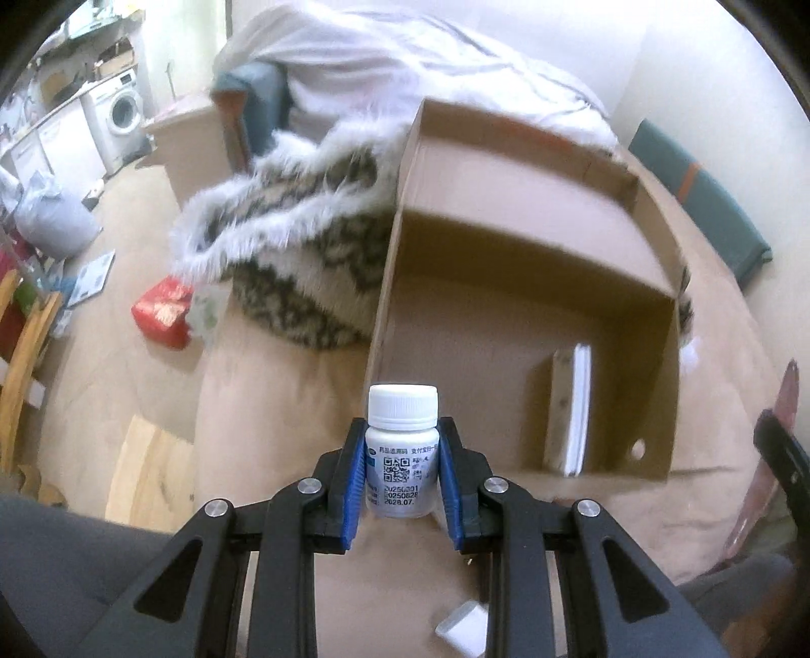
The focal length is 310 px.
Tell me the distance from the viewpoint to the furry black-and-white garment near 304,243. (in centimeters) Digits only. 26.9
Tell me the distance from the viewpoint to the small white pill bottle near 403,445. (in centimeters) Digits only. 9.6
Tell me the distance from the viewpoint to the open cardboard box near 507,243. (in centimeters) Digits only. 22.0
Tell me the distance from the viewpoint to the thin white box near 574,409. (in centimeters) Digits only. 24.9
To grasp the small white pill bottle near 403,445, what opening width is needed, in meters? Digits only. 0.024
